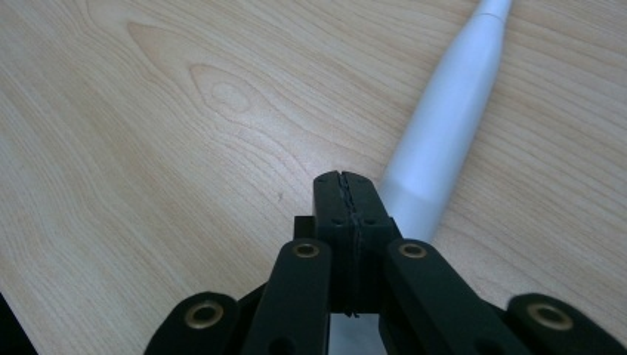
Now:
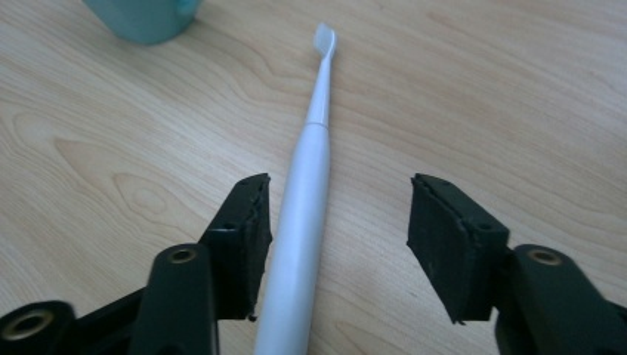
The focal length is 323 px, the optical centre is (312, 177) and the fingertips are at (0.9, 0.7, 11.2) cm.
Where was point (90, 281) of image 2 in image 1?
[152, 181]
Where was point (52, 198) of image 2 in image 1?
[118, 85]
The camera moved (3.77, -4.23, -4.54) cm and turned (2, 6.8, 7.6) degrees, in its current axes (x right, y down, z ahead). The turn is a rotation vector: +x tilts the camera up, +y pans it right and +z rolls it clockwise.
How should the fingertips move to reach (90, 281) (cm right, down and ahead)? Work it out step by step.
In image 1: (152, 181)
Lens distortion: small
Without the rotation = (152, 181) rotated by (-2, -6.8, -7.6) degrees = (104, 218)
Disparity in y = 218 - 281 = -63 px
Pixels from centre = 218 - 177 = 41 px
Depth = (focal length × move down - pixels from centre × move ahead) / disparity = (323 × (-4.23) - 41 × (-4.54)) / (-63) = (-1366.29 - (-186.14)) / (-63) = -1180.15 / (-63) = 18.7 cm
Right of the camera ≈ -13.0 cm
Down from the camera ≈ 6.1 cm
Offset = (right, down, depth) - fingertips = (-13.0, 6.1, 18.7) - (0.9, 0.7, 11.2) = (-13.9, 5.4, 7.5) cm
Would the fingertips close on that exact spot? no
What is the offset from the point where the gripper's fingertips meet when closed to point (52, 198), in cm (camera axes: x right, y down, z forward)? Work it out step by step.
In image 1: (118, 85)
Lens distortion: small
Without the rotation = (118, 85) rotated by (-2, -6.8, -7.6) degrees = (53, 121)
Disparity in y = 121 - 198 = -77 px
Pixels from centre = 121 - 177 = -56 px
Depth = (focal length × move down - pixels from centre × move ahead) / disparity = (323 × (-4.23) - (-56) × (-4.54)) / (-77) = (-1366.29 - 254.24) / (-77) = -1620.53 / (-77) = 21.0 cm
Right of the camera ≈ -17.2 cm
Down from the camera ≈ 1.4 cm
Offset = (right, down, depth) - fingertips = (-17.2, 1.4, 21.0) - (0.9, 0.7, 11.2) = (-18.1, 0.7, 9.8) cm
Would the fingertips close on that exact spot? no
